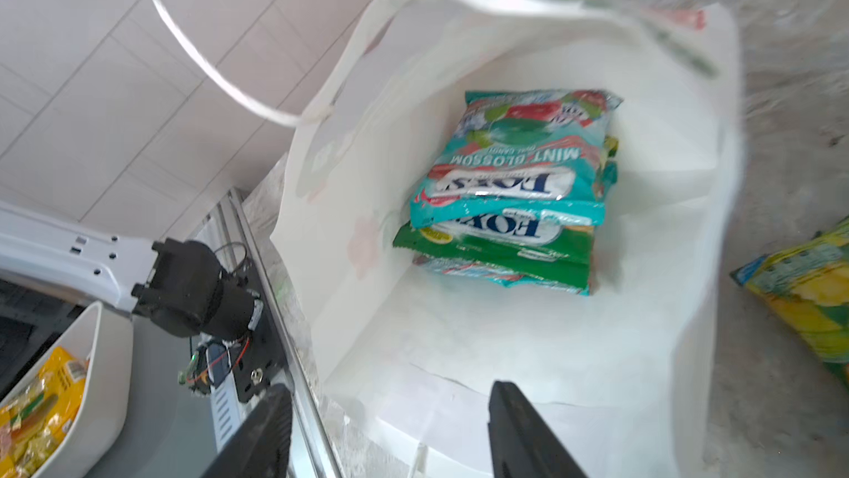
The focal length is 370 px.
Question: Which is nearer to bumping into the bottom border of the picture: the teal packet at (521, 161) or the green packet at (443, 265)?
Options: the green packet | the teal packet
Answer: the green packet

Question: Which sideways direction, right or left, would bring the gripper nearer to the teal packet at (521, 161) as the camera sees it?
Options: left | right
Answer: right

